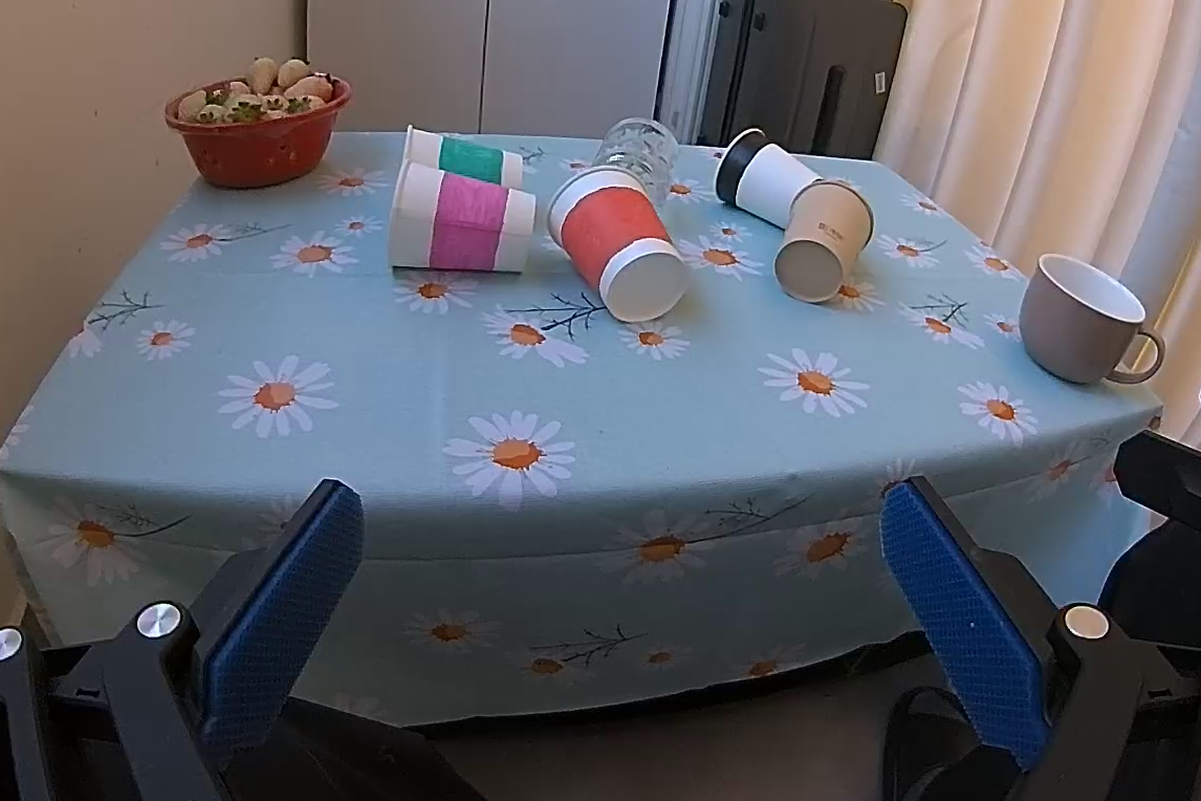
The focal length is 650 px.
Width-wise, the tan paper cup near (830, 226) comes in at 5.6 centimetres.
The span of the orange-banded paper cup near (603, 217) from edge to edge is 6.1 centimetres.
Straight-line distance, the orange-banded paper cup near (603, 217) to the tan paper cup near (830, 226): 16.6 centimetres.
